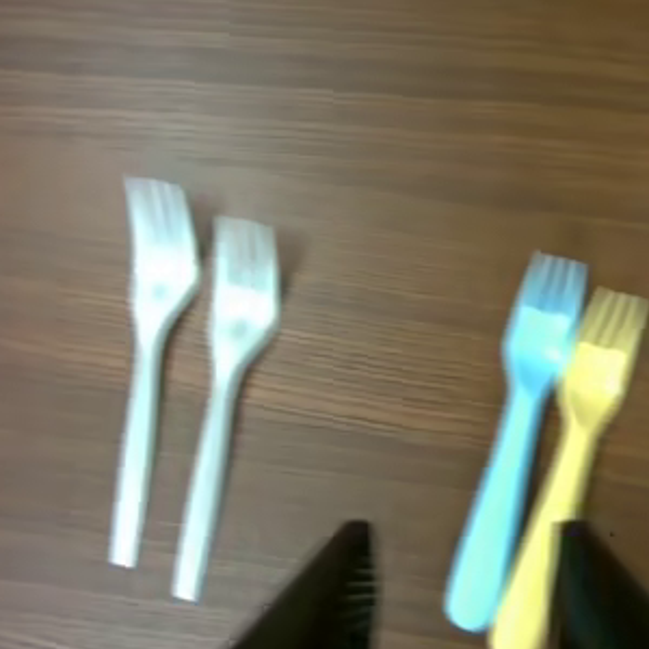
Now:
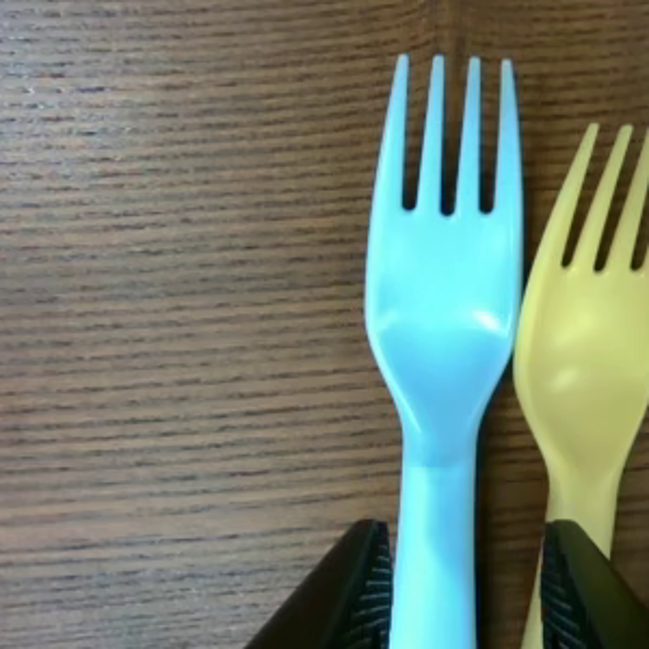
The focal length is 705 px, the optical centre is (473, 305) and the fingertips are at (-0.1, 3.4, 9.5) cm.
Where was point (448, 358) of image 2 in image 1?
[534, 368]
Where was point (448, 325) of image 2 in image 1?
[536, 355]
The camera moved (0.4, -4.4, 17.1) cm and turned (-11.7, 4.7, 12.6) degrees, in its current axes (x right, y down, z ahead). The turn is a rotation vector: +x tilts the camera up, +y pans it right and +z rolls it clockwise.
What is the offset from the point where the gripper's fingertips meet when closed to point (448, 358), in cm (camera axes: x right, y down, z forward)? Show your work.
Same point in image 1: (534, 368)
Lens distortion: small
Corrected for the turn = (534, 368) rotated by (11.7, -4.7, -12.6) degrees = (473, 216)
Parallax in y = 216 - 358 = -142 px
Pixels from centre = 216 - 305 = -89 px
Depth = (focal length * move down - pixels from centre * move ahead) / parallax = (705 * (-4.4) - (-89) * 17.1) / (-142) = (-3102 - (-1521.9)) / (-142) = -1580.1 / (-142) = 11.1 cm
Right of the camera = (x - centre x) * depth / focal length = (448 - 473) * 11.1 / 705 = -0.4 cm
Down from the camera = (y - centre y) * depth / focal length = (358 - 305) * 11.1 / 705 = 0.8 cm
Offset = (right, down, depth) - fingertips = (-0.4, 0.8, 11.1) - (-0.1, 3.4, 9.5) = (-0.3, -2.6, 1.6) cm
Would closing now pinch that exact spot? no
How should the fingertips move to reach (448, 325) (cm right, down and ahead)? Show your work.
Same point in image 1: (536, 355)
Lens distortion: small
Corrected for the turn = (536, 355) rotated by (11.7, -4.7, -12.6) degrees = (472, 203)
Parallax in y = 203 - 325 = -122 px
Pixels from centre = 203 - 305 = -102 px
Depth = (focal length * move down - pixels from centre * move ahead) / parallax = (705 * (-4.4) - (-102) * 17.1) / (-122) = (-3102 - (-1744.2)) / (-122) = -1357.8 / (-122) = 11.1 cm
Right of the camera = (x - centre x) * depth / focal length = (448 - 473) * 11.1 / 705 = -0.4 cm
Down from the camera = (y - centre y) * depth / focal length = (325 - 305) * 11.1 / 705 = 0.3 cm
Offset = (right, down, depth) - fingertips = (-0.4, 0.3, 11.1) - (-0.1, 3.4, 9.5) = (-0.3, -3.1, 1.6) cm
Would closing now pinch that exact spot? no
